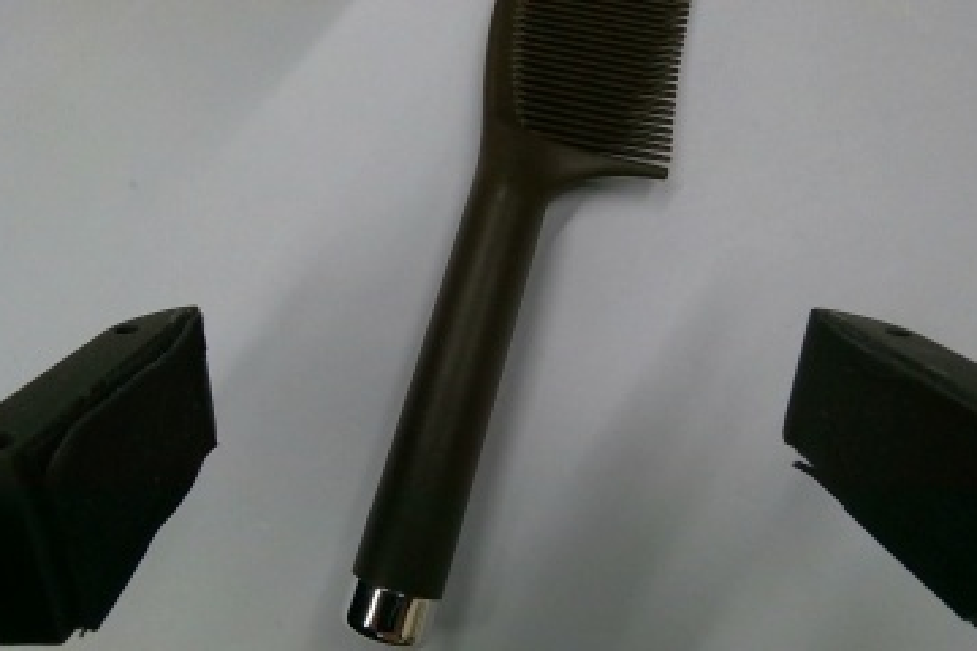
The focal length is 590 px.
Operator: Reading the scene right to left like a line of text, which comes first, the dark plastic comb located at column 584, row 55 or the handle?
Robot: the dark plastic comb
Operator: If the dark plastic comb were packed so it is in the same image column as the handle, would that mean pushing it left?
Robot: yes
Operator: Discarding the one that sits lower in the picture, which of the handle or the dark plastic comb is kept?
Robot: the dark plastic comb
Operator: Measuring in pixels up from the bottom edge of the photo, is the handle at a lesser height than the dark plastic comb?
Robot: yes
